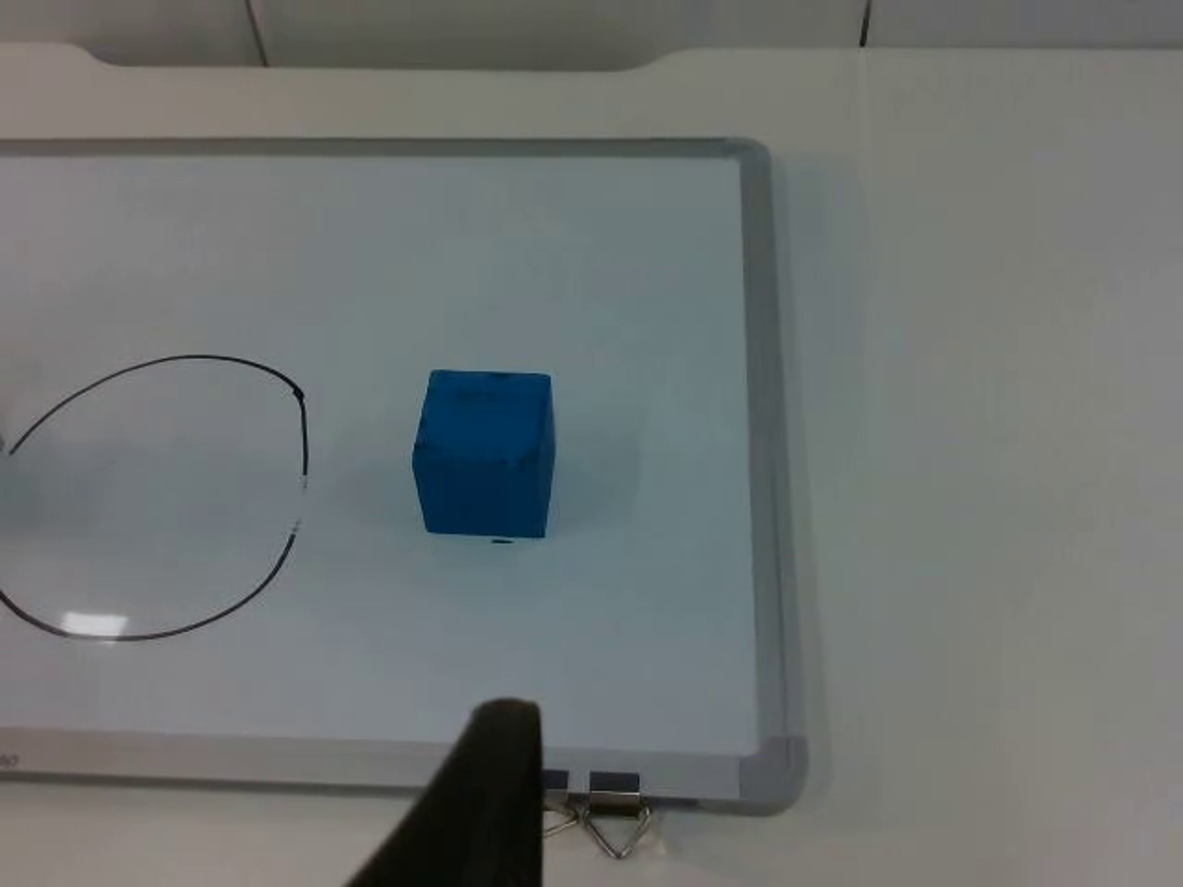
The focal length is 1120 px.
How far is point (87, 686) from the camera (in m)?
0.442
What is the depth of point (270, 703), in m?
0.433
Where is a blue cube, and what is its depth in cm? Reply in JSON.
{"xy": [483, 461], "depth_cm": 43.7}
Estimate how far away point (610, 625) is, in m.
0.448
